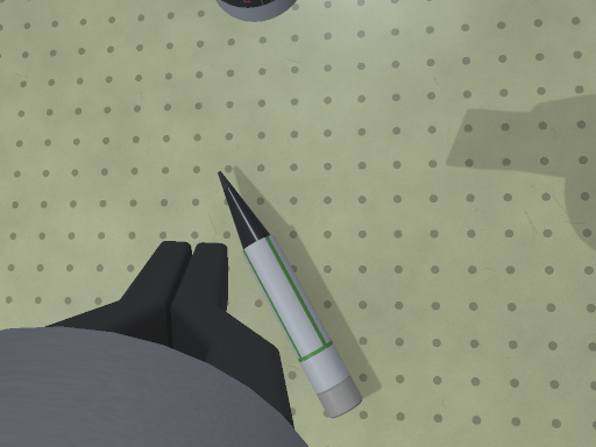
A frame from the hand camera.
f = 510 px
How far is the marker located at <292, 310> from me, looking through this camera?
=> about 9.6 in
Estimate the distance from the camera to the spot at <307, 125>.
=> about 10.7 in
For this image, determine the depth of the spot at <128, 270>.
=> about 10.9 in
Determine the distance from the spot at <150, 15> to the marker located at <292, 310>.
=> about 7.3 in
